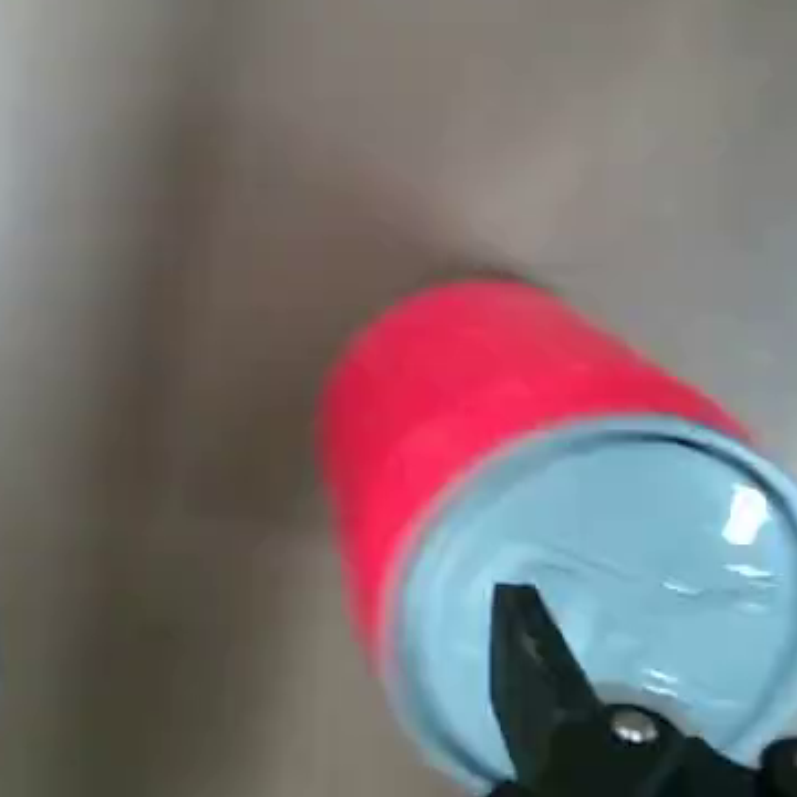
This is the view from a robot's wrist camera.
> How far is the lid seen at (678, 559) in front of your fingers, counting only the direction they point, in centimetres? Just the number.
14.6
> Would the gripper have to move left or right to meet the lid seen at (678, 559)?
right
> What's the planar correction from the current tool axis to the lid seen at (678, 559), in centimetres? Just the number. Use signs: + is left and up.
(-14.4, -5.4)
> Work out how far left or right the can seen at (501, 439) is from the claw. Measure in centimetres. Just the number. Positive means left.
-8.2
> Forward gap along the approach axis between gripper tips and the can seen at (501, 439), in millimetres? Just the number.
156
